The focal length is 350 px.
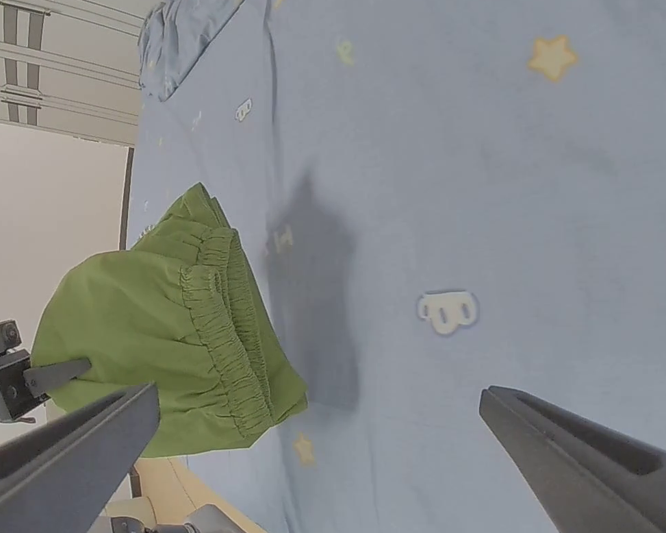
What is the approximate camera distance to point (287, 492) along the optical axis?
15.40 inches

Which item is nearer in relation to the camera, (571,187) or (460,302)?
(571,187)

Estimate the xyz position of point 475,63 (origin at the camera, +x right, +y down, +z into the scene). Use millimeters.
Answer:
(114, -155, 240)

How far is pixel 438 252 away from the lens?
26.8 centimetres

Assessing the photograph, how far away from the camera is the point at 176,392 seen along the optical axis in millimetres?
267

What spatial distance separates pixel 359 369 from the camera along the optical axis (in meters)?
0.323

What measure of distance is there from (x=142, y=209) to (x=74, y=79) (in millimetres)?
1112

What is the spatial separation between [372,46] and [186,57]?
2.116ft

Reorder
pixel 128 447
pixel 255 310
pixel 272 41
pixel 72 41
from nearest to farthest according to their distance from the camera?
pixel 128 447 → pixel 255 310 → pixel 272 41 → pixel 72 41

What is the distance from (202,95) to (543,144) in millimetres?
692

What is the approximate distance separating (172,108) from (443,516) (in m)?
1.009

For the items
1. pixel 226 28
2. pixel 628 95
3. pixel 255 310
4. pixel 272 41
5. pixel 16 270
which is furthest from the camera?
pixel 16 270

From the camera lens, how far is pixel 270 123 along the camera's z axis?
1.482 feet

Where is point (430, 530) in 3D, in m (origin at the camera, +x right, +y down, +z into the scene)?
(0.081, 0.216, 0.253)

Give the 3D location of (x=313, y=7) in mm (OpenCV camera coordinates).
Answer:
(-23, -343, 397)

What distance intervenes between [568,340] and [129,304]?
0.325 meters

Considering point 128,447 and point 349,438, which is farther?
point 349,438

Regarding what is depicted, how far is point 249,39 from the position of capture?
0.530m

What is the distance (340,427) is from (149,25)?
1.232m

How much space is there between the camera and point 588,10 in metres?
0.172

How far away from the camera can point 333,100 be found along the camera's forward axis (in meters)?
0.364

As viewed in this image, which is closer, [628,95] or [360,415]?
[628,95]

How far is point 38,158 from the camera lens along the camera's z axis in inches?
103.23
